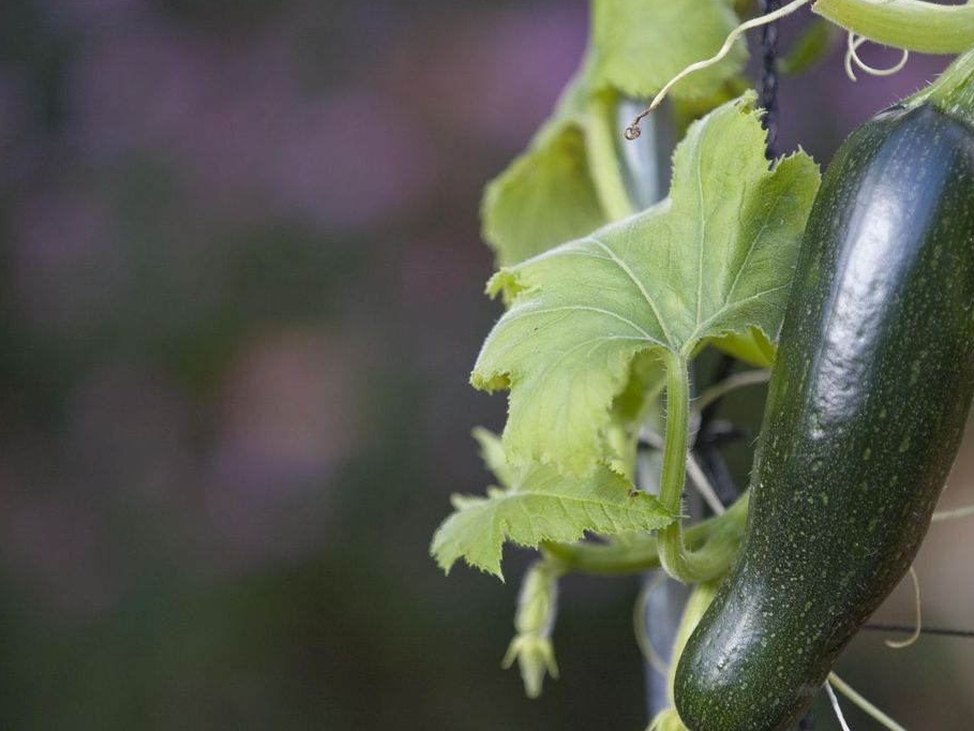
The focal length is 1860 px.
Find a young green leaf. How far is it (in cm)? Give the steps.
Pixel: (647, 287)
Edge pixels: (505, 431), (804, 153)
Size in the image = √((804 − 505)² + (431 − 153)²) = 408 px
Real size ≈ 11.3 cm
Depth = focal length × real size / size in the image = 1860 × 11.3 / 408 = 51.5 cm
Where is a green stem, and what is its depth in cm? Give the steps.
Pixel: (676, 482)
Edge pixels: (671, 354), (685, 581)
Size in the image = √((685 − 671)² + (581 − 354)²) = 227 px
Real size ≈ 6.3 cm
Depth = focal length × real size / size in the image = 1860 × 6.3 / 227 = 51.6 cm
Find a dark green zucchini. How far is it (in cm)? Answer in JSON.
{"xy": [862, 404], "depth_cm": 47.5}
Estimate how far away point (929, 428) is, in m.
0.476
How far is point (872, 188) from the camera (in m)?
0.476
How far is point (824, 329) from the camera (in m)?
0.478
